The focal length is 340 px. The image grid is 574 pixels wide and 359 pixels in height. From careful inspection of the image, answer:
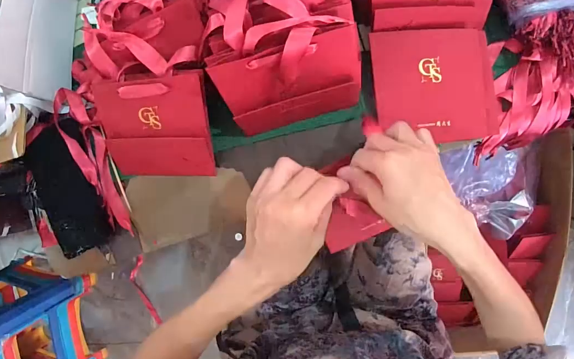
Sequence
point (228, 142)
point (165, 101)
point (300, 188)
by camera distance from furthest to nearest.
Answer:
point (228, 142) > point (165, 101) > point (300, 188)

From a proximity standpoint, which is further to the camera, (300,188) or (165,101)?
(165,101)

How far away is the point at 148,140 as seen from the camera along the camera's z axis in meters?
0.393

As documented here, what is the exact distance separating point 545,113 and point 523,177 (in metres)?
0.368

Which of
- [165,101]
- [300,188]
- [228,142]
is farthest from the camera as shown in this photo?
[228,142]

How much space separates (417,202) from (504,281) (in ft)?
0.430

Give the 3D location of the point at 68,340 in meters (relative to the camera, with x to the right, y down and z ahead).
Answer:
(-0.672, 0.470, 0.783)

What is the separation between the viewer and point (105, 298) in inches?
38.42

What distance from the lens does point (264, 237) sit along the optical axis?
29.0cm

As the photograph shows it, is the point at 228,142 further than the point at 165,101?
Yes

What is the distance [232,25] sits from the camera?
0.286 m

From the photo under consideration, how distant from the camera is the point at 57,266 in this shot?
0.461 meters

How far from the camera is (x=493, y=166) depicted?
2.099 ft

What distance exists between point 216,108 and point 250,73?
0.335 ft

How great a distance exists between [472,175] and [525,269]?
34.1 cm

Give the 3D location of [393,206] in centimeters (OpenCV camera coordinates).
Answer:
(9.3, 2.3, 28.7)

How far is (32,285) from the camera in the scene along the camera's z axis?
79.3 cm

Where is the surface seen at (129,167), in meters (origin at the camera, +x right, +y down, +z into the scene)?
(-0.212, -0.017, 0.423)

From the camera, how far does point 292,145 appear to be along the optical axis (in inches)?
16.62

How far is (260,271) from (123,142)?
0.820 ft

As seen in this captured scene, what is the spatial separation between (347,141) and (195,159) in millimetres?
194

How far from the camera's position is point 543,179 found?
762 millimetres
